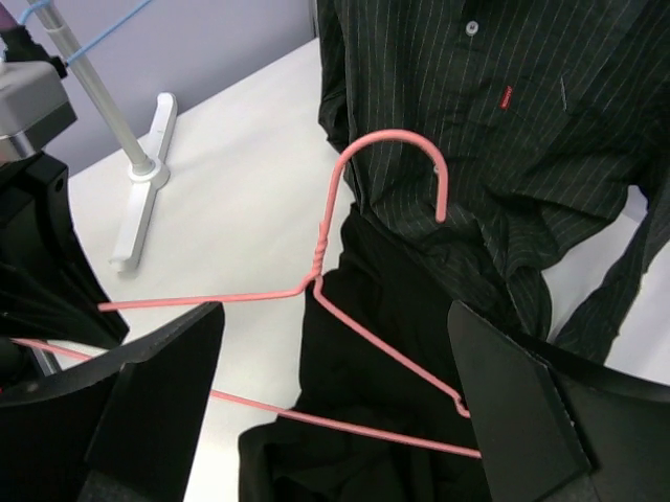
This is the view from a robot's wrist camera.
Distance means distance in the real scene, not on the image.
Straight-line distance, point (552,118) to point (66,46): fifty-three centimetres.
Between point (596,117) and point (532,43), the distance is nine centimetres.
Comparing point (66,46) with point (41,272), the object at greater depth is point (66,46).
